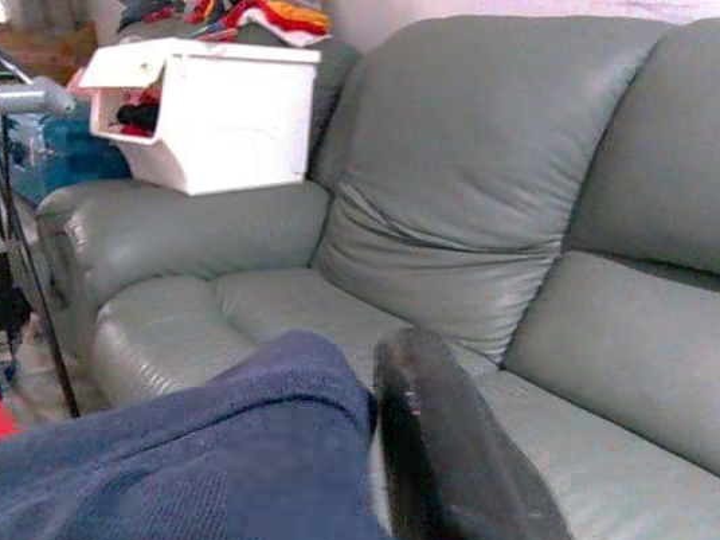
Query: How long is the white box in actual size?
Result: approx. 43.9 centimeters
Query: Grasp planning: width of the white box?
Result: approx. 26.3 centimeters
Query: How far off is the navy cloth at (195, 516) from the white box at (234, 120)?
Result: approx. 104.7 centimeters
